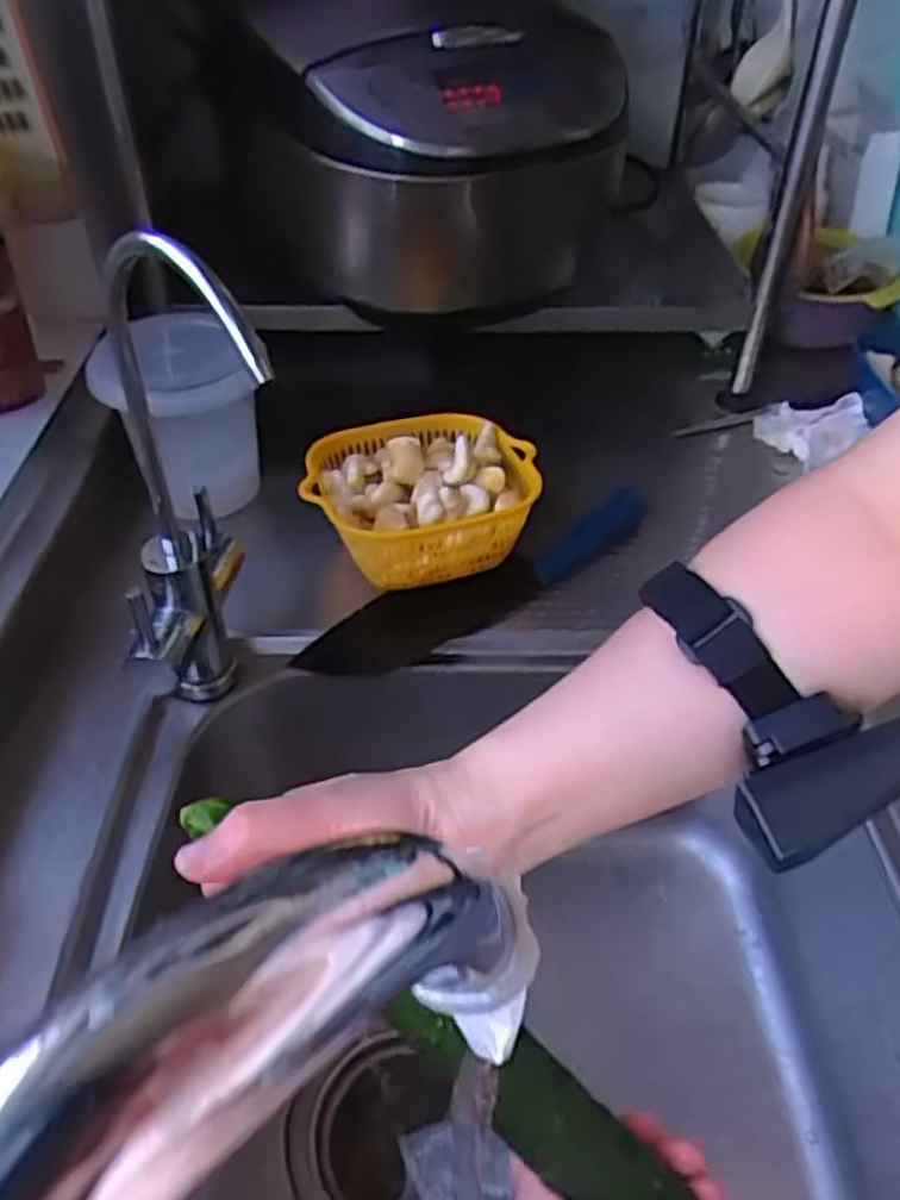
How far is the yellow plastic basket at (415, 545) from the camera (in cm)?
60.1
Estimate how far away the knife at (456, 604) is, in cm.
59.8
